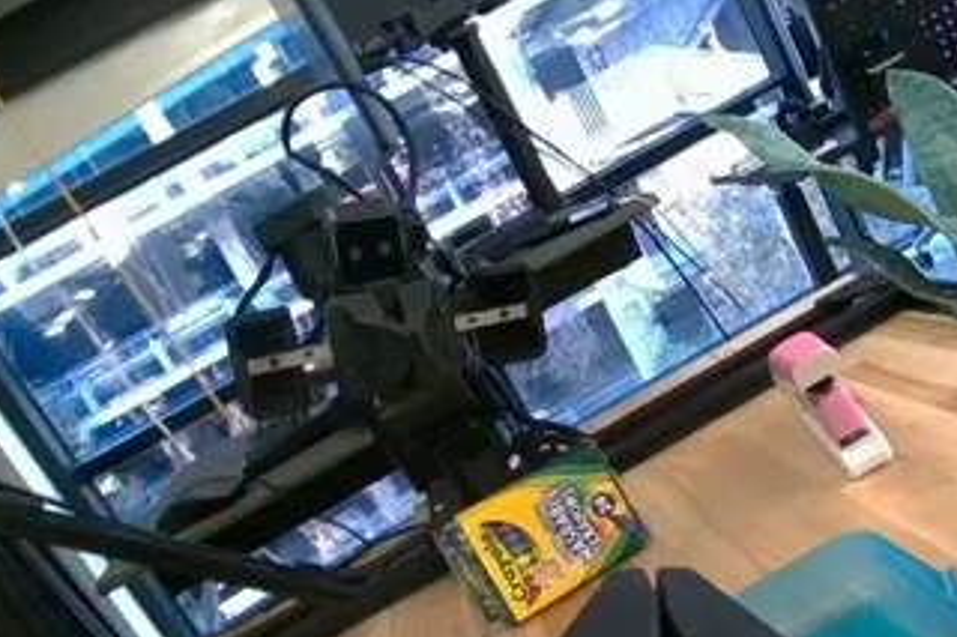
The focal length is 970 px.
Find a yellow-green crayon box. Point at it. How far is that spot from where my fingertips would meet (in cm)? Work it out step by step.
Where the fingertips would meet: at (664, 607), depth: about 10.9 cm
Yellow-green crayon box: at (548, 530), depth: about 62.5 cm
Forward = object depth - fingertip depth = 62.5 - 10.9 = 51.6 cm
Right of the fingertips: about -2.4 cm
Down from the fingertips: about 3.9 cm
Distance = sqrt(forward^2 + right^2 + down^2) = sqrt(51.6^2 + (-2.4)^2 + 3.9^2) = 51.8 cm
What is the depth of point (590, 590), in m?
0.62
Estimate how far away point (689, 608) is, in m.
0.09
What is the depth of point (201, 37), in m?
3.10
